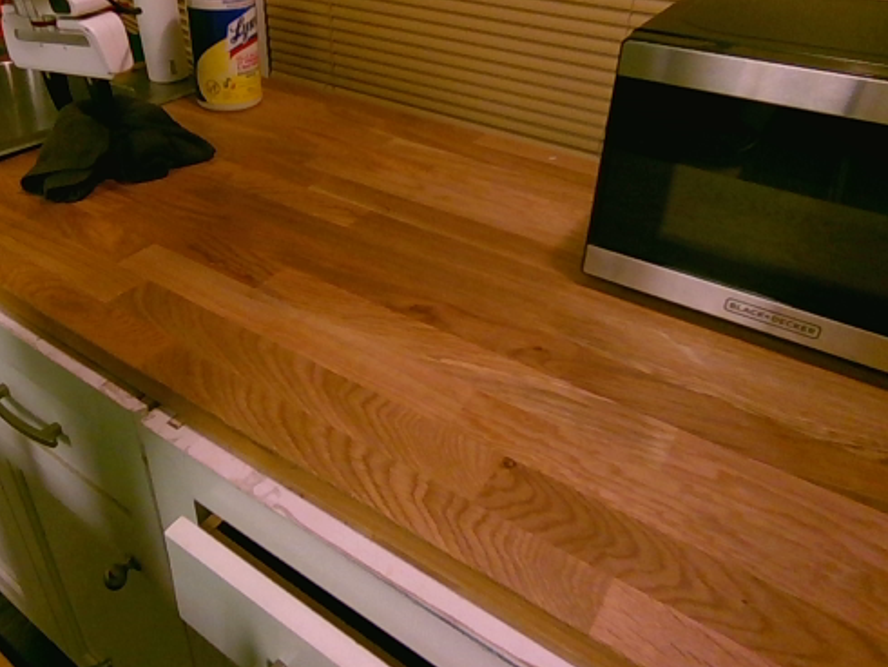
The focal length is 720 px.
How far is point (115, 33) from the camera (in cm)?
85.3
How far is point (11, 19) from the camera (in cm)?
90.4
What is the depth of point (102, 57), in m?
0.845
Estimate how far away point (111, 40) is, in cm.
84.9
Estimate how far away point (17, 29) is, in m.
0.914
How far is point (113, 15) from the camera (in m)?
0.855
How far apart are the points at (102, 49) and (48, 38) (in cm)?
10.3
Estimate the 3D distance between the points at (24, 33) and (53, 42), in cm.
5.6
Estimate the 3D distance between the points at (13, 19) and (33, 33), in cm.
3.2
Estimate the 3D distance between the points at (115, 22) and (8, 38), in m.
0.181
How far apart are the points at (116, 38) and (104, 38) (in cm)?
1.8
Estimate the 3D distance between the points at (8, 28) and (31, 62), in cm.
5.0
